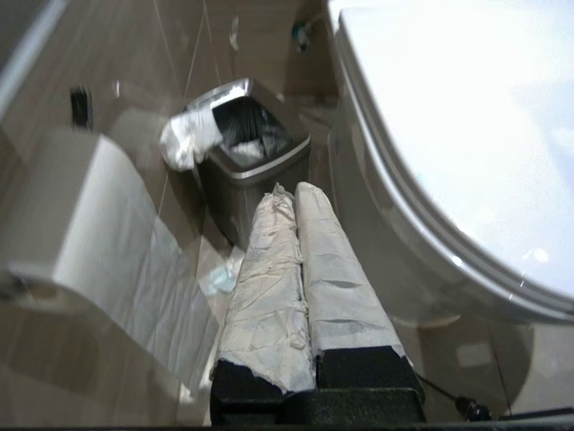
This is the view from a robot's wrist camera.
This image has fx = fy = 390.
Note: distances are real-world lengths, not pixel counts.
The estimated distance from the spot at [425, 364] to the spot at [153, 91] is 680 millimetres.
The camera is separated from the spot at [188, 119] by 674 millimetres.
The spot at [5, 33] lies at a distance from the spot at [188, 119] of about 404 millimetres.
The spot at [33, 27] lies at roughly 302 millimetres from the camera.
As the crow flies, the spot at [33, 27] to the spot at [460, 167] is 426 millimetres.
The distance from the camera to the spot at [460, 167] comes out to 431 millimetres.
Seen from the camera, the spot at [5, 33] lies at a depth of 272 millimetres.
